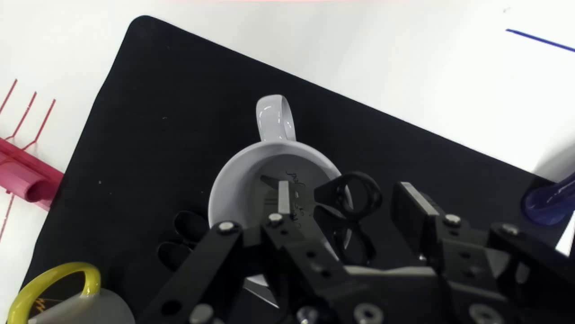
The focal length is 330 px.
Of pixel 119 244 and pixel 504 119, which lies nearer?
pixel 504 119

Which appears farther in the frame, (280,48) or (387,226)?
(280,48)

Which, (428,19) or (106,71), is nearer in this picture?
(428,19)

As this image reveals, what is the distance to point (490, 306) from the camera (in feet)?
0.243

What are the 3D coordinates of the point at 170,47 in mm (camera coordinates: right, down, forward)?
(-117, -114, 326)

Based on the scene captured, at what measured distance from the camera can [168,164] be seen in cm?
32.2

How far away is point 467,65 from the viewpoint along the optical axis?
279 mm

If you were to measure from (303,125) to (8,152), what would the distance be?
1.030 feet

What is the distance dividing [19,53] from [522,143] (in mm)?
505

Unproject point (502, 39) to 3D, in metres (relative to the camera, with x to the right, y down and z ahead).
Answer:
(0.179, -0.103, 0.275)

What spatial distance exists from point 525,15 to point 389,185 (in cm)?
17.8

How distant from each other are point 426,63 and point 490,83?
5.4 centimetres

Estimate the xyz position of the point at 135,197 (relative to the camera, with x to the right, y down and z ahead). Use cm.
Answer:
(-15.2, 3.4, 32.6)

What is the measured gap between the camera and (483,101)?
0.276 m

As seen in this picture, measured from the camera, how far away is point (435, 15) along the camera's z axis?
28.5 cm

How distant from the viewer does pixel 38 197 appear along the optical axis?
0.336 metres

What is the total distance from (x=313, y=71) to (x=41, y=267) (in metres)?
0.342

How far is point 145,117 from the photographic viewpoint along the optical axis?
0.328 metres

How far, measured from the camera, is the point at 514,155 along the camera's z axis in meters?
0.271

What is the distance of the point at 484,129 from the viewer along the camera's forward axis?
0.276 meters

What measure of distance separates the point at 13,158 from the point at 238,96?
0.246 m
